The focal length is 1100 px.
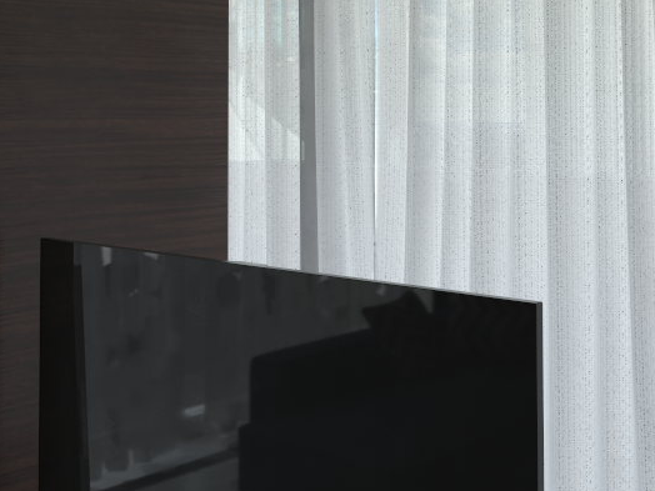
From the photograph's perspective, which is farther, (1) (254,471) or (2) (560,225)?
(2) (560,225)

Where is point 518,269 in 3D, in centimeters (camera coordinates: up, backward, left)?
(-7, -320, -54)

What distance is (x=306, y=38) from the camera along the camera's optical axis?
3.67m

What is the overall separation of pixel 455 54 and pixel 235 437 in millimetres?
1622

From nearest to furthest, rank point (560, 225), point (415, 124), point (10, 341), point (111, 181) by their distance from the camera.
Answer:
point (10, 341), point (111, 181), point (560, 225), point (415, 124)

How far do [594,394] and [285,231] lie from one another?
1.20 m

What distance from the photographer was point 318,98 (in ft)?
11.8

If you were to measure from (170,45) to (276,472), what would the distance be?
1.21 m

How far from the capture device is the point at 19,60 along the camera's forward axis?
2.44 meters

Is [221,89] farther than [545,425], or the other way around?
[545,425]

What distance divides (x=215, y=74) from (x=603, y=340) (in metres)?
1.26

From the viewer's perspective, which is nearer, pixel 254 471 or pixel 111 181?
pixel 254 471

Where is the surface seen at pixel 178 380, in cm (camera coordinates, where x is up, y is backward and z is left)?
(-25, -215, 28)

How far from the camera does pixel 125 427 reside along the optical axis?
227 centimetres

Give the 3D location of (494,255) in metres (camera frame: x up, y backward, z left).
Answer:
(-0.03, -3.27, -0.49)

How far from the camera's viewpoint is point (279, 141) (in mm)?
3777

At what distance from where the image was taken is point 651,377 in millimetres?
2963

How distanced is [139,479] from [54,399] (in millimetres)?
304

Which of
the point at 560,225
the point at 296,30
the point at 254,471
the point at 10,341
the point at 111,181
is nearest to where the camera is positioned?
the point at 254,471

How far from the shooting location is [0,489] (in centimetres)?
253

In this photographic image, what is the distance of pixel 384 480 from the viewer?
6.02ft

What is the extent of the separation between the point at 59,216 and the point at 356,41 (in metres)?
1.36

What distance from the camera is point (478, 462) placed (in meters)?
1.71
